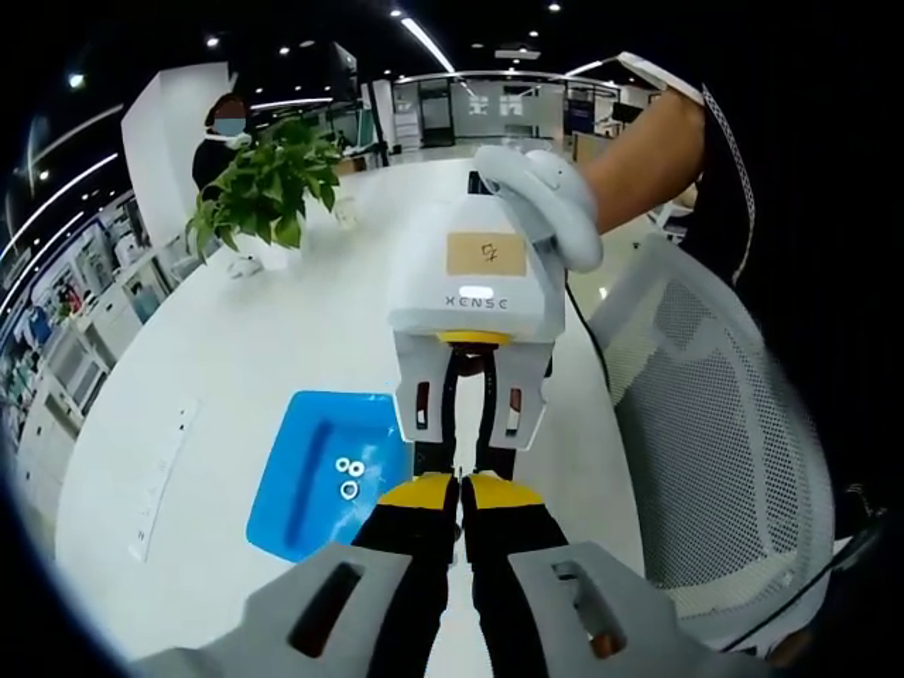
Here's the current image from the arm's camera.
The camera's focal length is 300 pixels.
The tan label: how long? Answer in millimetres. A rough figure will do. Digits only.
25
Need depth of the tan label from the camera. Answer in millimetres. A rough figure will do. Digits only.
92
